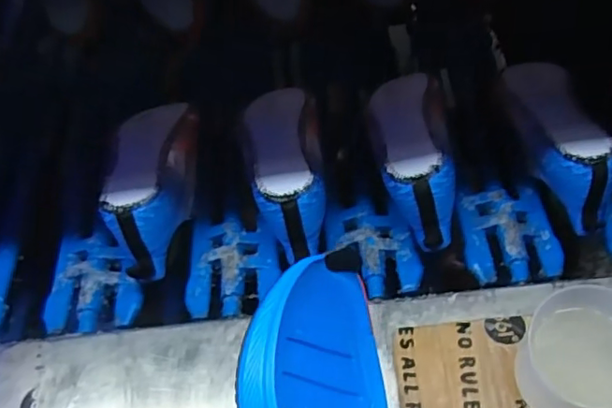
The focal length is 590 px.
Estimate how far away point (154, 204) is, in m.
0.576
